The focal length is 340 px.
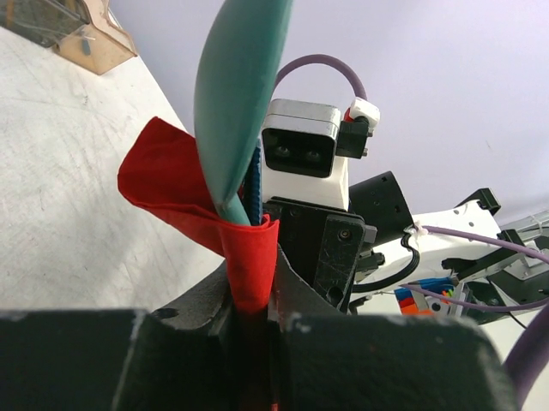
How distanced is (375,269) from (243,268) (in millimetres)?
280

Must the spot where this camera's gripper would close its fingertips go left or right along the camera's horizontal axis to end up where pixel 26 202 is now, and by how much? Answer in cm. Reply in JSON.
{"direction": "left", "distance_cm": 21.7}

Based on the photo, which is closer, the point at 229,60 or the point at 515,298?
the point at 229,60

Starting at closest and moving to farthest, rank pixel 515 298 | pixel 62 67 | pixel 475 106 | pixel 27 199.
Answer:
pixel 27 199
pixel 62 67
pixel 475 106
pixel 515 298

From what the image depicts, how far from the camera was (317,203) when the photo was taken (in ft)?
0.72

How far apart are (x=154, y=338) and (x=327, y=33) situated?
69.1 cm

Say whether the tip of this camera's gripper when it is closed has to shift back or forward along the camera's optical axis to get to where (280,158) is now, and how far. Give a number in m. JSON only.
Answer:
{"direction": "forward", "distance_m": 0.052}

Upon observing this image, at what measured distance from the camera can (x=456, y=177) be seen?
76.9 cm

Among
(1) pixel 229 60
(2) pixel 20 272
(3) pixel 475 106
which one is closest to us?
(1) pixel 229 60

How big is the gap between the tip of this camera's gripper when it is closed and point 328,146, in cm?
7.2

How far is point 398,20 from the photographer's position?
59.9 centimetres

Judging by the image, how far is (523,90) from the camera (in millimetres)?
655

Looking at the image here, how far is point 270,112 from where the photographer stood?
185 mm

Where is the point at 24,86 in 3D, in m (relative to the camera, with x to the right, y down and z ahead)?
(-0.259, -0.128, 0.347)

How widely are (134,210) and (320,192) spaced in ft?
0.99

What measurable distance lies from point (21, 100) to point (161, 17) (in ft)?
1.27

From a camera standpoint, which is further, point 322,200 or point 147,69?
point 147,69

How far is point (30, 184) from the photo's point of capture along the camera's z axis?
0.31m

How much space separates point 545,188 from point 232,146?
0.95 m

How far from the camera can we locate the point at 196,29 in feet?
2.09

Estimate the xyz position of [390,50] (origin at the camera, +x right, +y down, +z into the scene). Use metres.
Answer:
(0.221, -0.298, 0.628)

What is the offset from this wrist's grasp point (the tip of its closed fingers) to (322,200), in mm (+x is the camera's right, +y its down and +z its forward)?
(37, -23, 68)

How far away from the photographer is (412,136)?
720mm

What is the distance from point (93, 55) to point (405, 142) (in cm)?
60.1

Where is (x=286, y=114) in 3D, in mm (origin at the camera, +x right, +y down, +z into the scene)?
(8, -52, 184)

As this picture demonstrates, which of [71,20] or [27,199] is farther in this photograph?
[71,20]

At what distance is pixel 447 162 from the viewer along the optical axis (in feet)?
2.46
